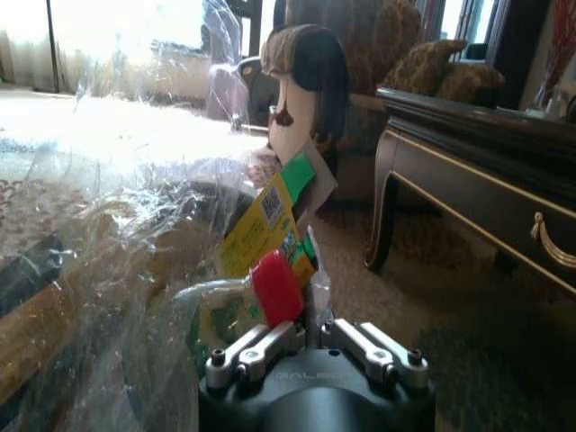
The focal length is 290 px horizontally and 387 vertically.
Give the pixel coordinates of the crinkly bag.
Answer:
(108, 269)

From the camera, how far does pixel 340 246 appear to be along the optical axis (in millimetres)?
1289

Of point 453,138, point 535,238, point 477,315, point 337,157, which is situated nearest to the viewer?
point 535,238

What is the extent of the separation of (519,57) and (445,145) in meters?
2.578

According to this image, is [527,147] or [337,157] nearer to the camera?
[527,147]

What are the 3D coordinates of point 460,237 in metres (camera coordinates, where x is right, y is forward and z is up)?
(0.906, 1.561, -0.065)

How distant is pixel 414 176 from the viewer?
0.921 meters

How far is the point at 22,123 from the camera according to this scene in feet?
6.594

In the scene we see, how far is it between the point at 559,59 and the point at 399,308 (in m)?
2.429

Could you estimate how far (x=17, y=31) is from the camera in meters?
3.030

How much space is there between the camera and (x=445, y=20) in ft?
11.074

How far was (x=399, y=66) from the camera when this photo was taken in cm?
189.3

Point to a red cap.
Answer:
(276,285)

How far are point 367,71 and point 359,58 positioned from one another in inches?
3.43

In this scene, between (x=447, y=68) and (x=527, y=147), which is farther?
(x=447, y=68)

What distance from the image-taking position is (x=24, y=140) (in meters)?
1.728

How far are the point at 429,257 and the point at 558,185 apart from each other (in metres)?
0.817

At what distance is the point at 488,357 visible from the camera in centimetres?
84.8

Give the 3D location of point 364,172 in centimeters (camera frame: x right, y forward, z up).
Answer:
(39.8, 157.8, 19.6)
